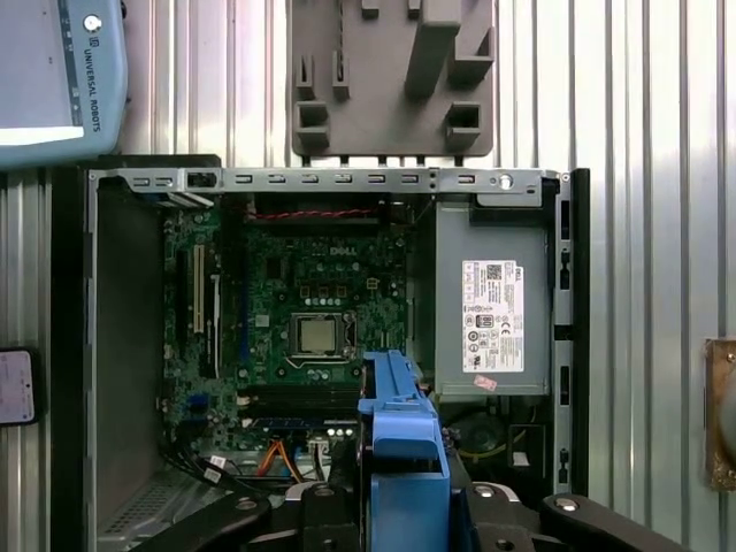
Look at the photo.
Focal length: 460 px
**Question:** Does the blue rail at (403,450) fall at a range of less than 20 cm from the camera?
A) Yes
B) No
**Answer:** A

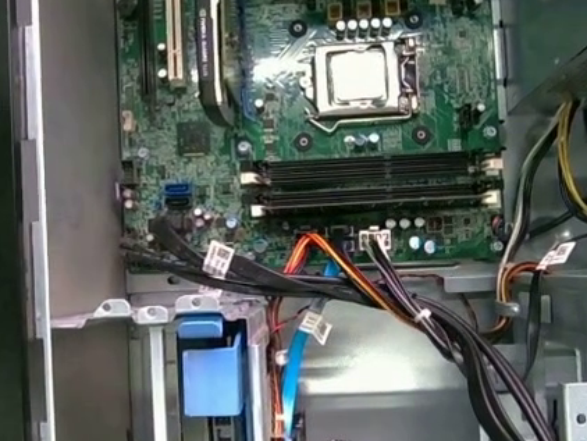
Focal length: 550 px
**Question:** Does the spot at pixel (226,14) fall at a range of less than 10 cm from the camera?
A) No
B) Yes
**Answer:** A

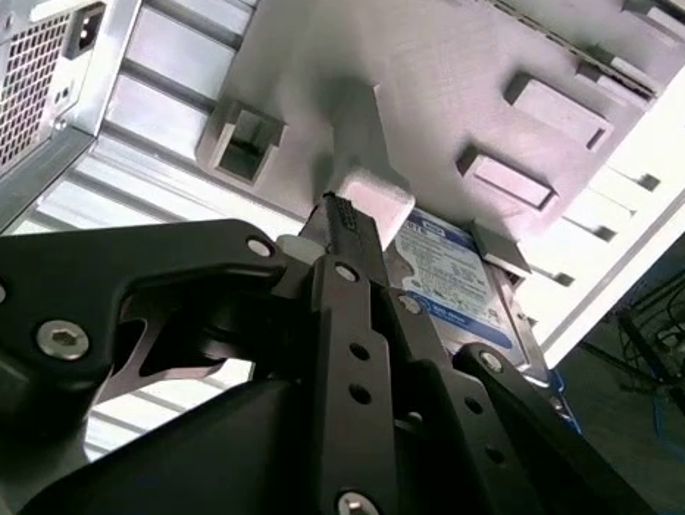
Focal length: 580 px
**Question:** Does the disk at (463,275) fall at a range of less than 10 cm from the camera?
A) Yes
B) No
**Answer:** B

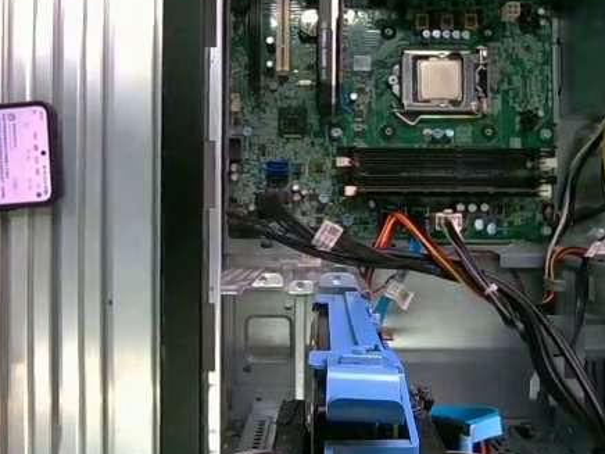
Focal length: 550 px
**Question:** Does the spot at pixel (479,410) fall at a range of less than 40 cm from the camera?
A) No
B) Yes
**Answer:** B

